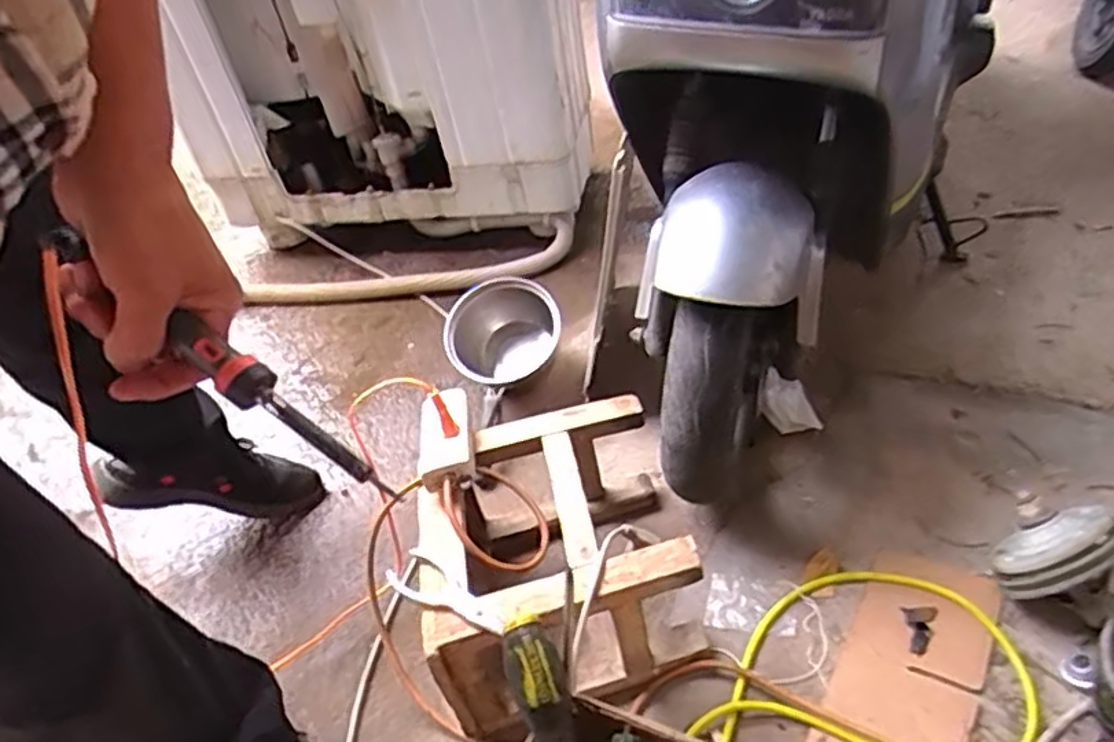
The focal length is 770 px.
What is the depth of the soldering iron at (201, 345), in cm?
40.0
